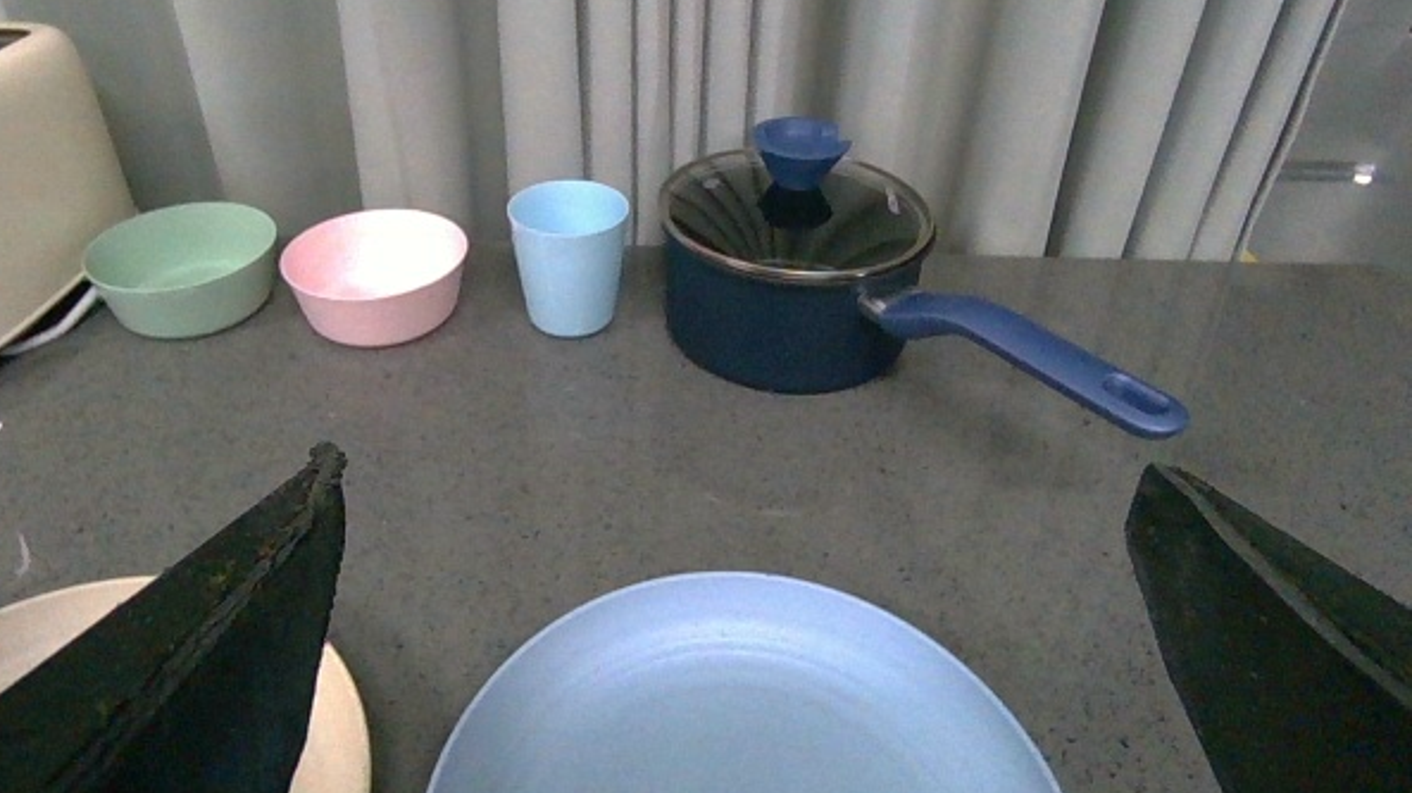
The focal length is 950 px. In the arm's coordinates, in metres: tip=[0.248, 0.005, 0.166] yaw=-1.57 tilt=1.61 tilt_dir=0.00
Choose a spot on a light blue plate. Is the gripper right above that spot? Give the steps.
Light blue plate: pixel (746, 717)
Spot straight below the gripper: below the image
Gap right in the image ≈ 0.024 m
Gap up in the image ≈ 0.170 m
Image right, in the arm's axes = (cos(yaw), sin(yaw)) = (cos(-1.57), sin(-1.57)) = (0.001, -1.000)
Image up, in the arm's axes = (-sin(yaw), cos(yaw)) = (1.000, 0.001)
Move = gap right * image right + gap up * image up = 0.024 * (0.001, -1.000) + 0.170 * (1.000, 0.001) = (0.170, -0.024) m
Target = tip + move = (0.248, 0.005) + (0.170, -0.024) = (0.418, -0.019) m
Length of the move = sqrt(0.170^2 + (-0.024)^2) = 0.172 m
Lined up (within 0.02 m)? 0.172 >= 0.02, so no
